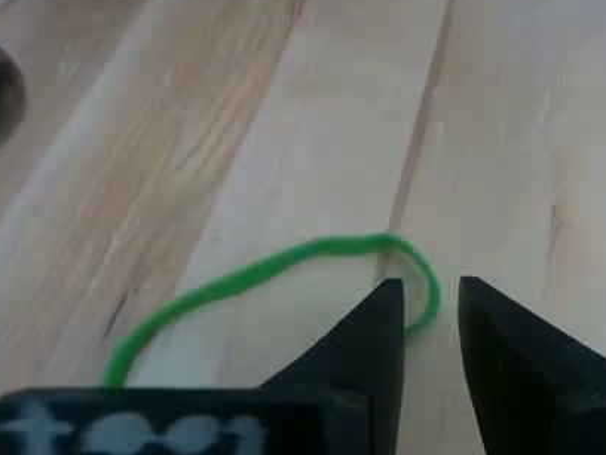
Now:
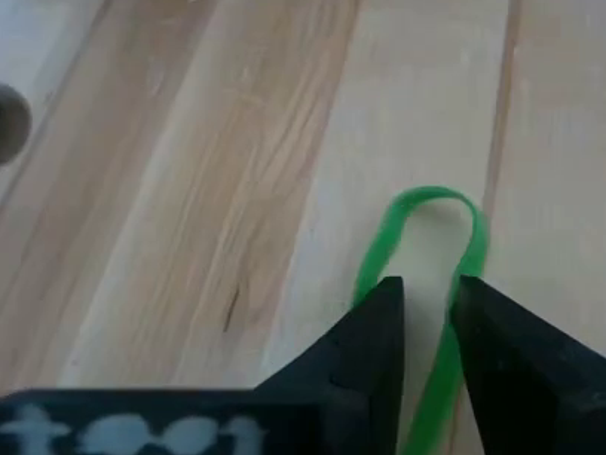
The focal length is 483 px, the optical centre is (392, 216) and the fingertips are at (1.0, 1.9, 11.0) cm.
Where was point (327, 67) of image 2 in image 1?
[251, 85]
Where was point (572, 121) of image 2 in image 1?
[479, 164]
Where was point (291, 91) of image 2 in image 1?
[212, 102]
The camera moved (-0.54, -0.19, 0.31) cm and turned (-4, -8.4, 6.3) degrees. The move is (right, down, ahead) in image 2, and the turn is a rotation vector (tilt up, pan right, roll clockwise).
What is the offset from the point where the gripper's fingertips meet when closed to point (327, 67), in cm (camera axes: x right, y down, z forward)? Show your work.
In image 1: (251, 85)
Lens distortion: small, but there's too little parallax to triangulate reliably
Depth by eye ~ 12.0 cm
Right of the camera = (x - centre x) * depth / focal length = (327 - 392) * 12.0 / 483 = -1.6 cm
Down from the camera = (y - centre y) * depth / focal length = (67 - 216) * 12.0 / 483 = -3.7 cm
Offset = (right, down, depth) - fingertips = (-1.6, -3.7, 12.0) - (1.0, 1.9, 11.0) = (-2.6, -5.6, 1.0) cm
Between the fingers? no
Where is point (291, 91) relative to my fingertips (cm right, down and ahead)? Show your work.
In image 1: (212, 102)
Lens distortion: small, but there's too little parallax to triangulate reliably
Depth by eye ~ 11.7 cm
Right of the camera = (x - centre x) * depth / focal length = (291 - 392) * 11.7 / 483 = -2.4 cm
Down from the camera = (y - centre y) * depth / focal length = (91 - 216) * 11.7 / 483 = -3.0 cm
Offset = (right, down, depth) - fingertips = (-2.4, -3.0, 11.7) - (1.0, 1.9, 11.0) = (-3.4, -4.9, 0.7) cm
Between the fingers? no
